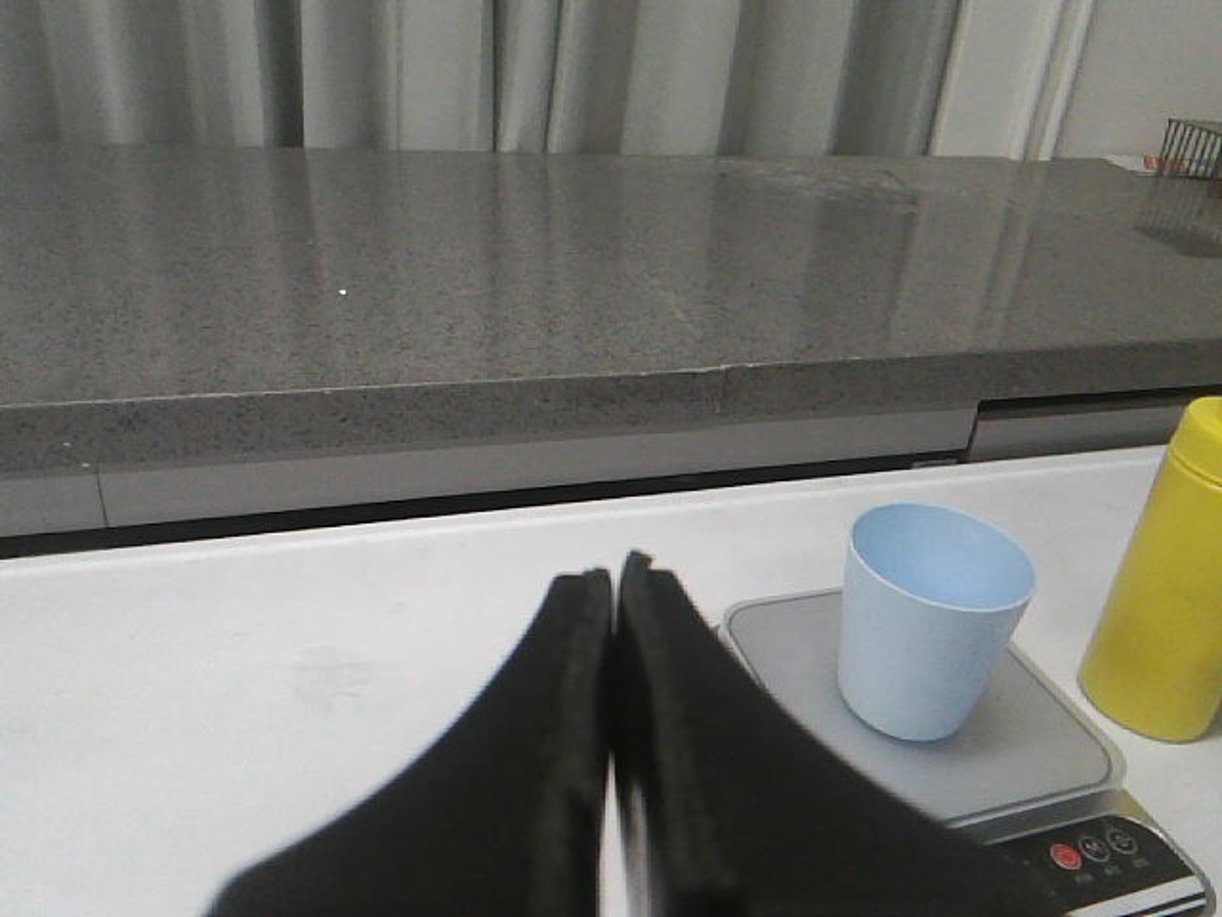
Q1. To stack the cup seen at (940,583) on top of the bottle seen at (1152,667), which way across the picture must the cup seen at (940,583) be moved, right or left?
A1. right

Q2. For an observer opposite the camera and looking at it, does the bottle seen at (1152,667) appear to the left of the cup seen at (940,583)?
A2. yes

